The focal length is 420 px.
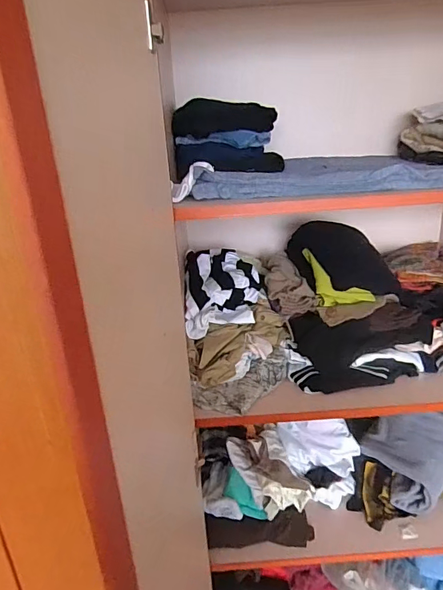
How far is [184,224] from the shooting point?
4.550 feet

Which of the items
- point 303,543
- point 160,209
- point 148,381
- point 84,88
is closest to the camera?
point 84,88

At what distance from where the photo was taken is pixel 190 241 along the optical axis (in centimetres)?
131.6

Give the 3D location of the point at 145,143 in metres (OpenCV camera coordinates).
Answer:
(-0.109, -0.217, 0.606)

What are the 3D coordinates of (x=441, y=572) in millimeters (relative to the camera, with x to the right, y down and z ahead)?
(711, 895, 1366)

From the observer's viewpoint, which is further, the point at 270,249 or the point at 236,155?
the point at 270,249

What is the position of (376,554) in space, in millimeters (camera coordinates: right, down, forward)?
(412, 690, 1124)

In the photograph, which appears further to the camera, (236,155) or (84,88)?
(236,155)

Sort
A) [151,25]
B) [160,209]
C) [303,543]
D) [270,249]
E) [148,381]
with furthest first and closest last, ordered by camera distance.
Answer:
[270,249] → [303,543] → [148,381] → [160,209] → [151,25]

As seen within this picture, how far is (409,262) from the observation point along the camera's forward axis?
120.5 cm

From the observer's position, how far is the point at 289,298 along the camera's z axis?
1.10m

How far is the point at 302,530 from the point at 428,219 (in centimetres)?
106.2

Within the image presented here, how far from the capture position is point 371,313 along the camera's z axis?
40.74 inches

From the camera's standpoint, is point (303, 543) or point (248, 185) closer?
point (248, 185)

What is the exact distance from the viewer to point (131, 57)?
0.54 meters

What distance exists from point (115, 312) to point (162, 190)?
0.21m

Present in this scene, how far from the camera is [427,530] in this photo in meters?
1.14

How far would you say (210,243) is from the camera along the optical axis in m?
1.32

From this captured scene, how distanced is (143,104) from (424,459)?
1082 mm

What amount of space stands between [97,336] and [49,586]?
2.836ft

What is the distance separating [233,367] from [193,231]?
562 millimetres

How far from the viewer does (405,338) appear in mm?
1209

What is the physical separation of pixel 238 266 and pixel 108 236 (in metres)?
0.60
